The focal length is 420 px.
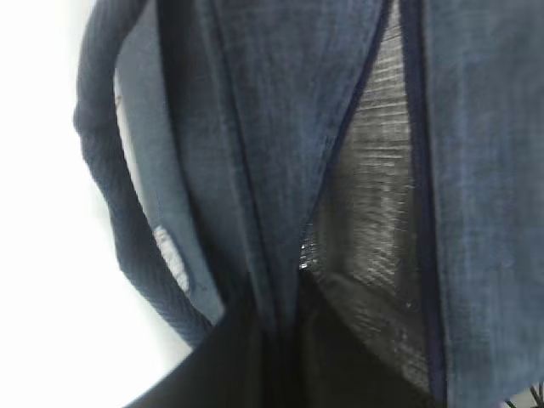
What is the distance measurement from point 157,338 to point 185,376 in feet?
0.73

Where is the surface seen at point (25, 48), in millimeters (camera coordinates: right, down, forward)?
(-134, -77, 226)

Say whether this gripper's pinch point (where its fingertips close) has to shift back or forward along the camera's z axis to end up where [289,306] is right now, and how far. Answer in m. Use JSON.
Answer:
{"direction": "back", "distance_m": 0.026}

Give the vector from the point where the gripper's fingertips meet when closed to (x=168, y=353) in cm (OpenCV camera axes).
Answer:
(-7.3, 7.4, 15.7)

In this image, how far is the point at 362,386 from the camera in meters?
0.07

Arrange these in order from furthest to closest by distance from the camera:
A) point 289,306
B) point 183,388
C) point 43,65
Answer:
point 43,65
point 289,306
point 183,388

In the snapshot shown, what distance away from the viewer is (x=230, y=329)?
0.09 metres

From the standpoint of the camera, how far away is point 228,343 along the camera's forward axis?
8.0 cm

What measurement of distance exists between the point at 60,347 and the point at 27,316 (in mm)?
27

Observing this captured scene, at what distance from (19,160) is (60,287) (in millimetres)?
79

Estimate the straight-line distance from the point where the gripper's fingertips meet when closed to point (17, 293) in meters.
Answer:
0.20

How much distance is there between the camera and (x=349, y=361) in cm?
7.5

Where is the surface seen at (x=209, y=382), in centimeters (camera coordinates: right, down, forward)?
(-1.1, 3.1, 6.8)

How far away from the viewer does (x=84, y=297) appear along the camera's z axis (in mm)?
258

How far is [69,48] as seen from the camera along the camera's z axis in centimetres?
23.2

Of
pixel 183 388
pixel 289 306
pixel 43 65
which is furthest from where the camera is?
pixel 43 65

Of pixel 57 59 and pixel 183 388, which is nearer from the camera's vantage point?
pixel 183 388

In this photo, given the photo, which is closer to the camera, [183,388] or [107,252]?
[183,388]

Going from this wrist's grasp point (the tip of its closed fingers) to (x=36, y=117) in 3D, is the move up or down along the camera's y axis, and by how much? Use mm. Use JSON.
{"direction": "up", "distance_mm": 74}

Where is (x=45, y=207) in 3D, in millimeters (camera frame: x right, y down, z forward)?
(-134, 9, 245)

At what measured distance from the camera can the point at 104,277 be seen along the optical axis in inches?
10.21

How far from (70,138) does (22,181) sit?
0.04m

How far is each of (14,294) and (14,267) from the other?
16 millimetres

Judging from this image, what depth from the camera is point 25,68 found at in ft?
0.75

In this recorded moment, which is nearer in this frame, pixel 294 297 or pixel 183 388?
pixel 183 388

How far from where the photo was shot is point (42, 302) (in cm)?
25.1

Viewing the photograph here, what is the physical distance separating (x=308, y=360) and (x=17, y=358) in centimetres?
25.0
